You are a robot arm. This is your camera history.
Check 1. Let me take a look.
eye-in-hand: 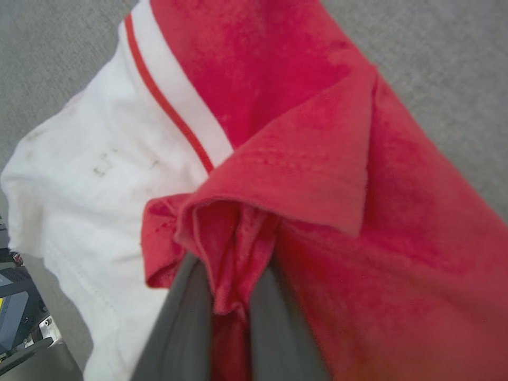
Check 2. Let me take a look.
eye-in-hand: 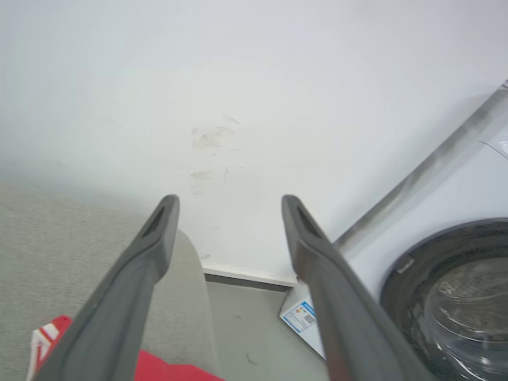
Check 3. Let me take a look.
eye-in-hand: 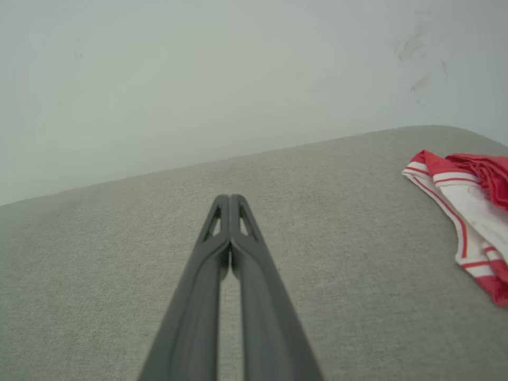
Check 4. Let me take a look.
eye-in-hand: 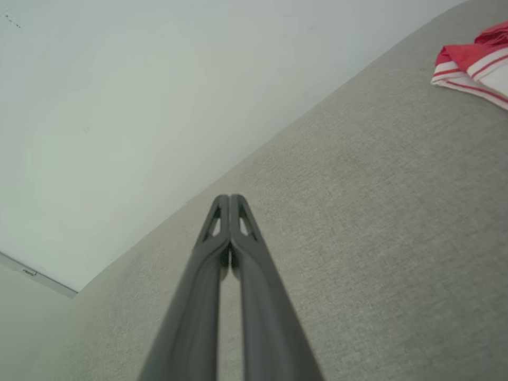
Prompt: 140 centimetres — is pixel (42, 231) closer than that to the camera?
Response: Yes

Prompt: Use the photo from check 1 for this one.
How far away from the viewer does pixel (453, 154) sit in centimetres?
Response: 9.0 centimetres

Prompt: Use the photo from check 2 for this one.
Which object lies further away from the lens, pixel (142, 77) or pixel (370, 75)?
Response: Pixel (370, 75)

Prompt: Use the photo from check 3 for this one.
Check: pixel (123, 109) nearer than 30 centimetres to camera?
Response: No

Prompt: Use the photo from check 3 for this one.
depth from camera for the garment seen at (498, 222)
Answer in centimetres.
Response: 22.4 centimetres

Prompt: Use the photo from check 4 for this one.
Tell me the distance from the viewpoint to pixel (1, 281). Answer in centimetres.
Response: 80.2 centimetres

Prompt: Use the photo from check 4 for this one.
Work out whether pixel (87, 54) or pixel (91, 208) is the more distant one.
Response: Pixel (91, 208)

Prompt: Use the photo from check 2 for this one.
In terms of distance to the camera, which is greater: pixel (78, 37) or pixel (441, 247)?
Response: Pixel (441, 247)

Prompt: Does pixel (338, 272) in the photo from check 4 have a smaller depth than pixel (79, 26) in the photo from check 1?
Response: No

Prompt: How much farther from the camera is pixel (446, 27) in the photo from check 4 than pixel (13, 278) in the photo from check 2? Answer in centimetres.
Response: 12.1 centimetres

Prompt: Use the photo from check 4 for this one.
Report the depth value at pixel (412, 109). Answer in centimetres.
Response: 27.4 centimetres

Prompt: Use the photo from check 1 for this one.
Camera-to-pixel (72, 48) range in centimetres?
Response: 12.2 centimetres

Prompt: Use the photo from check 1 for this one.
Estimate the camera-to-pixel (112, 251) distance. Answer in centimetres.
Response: 10.8 centimetres

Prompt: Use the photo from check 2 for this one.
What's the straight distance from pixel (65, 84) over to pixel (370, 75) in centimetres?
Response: 56.3 centimetres

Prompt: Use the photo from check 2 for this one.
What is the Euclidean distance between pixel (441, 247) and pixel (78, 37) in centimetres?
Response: 86.7 centimetres

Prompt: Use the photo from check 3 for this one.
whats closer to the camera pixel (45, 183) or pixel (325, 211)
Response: Pixel (325, 211)

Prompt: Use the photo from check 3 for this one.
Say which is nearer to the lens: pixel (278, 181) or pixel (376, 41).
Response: Pixel (278, 181)

